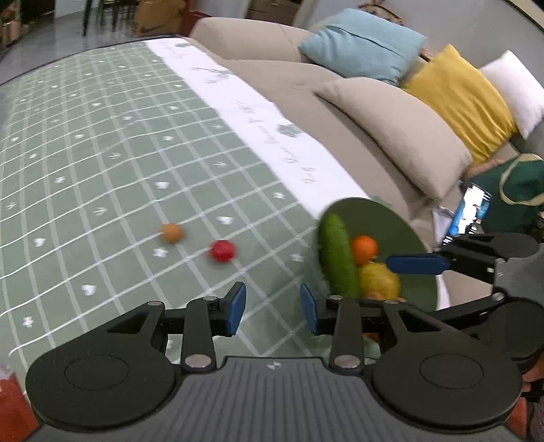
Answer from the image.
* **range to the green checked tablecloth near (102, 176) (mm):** 308
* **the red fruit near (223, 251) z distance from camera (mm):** 289
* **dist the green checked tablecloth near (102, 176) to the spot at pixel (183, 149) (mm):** 141
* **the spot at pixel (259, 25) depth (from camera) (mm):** 798
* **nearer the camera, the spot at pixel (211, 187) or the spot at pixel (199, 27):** spot at pixel (211, 187)
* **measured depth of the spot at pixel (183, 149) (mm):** 386
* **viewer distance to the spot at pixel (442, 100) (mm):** 685
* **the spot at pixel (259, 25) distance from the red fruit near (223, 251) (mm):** 992
